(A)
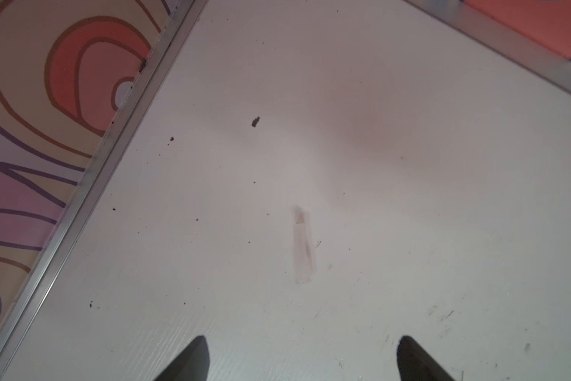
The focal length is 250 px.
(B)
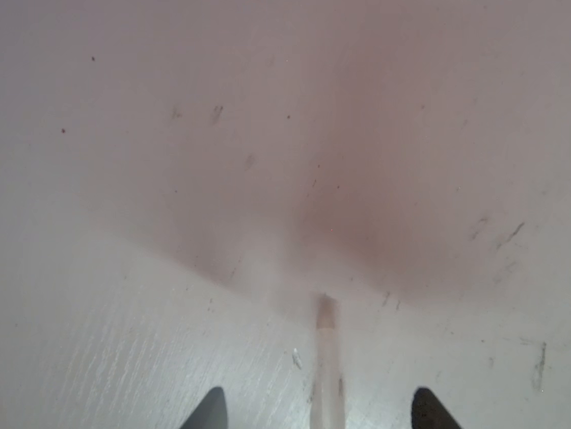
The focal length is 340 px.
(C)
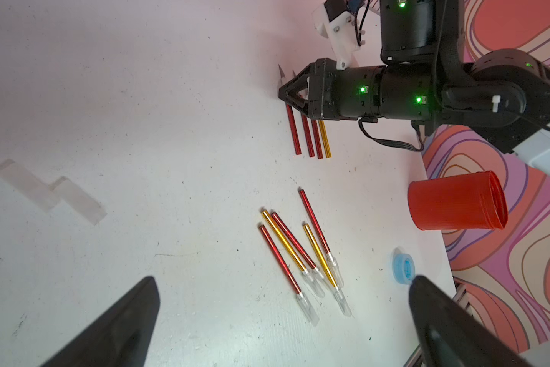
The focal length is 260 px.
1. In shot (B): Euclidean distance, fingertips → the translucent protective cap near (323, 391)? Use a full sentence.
The translucent protective cap near (323, 391) sits 31 mm from the gripper's fingertips.
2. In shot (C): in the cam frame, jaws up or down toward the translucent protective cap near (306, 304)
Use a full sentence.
Per the wrist feed, pointing the jaws at the translucent protective cap near (306, 304) needs a move down.
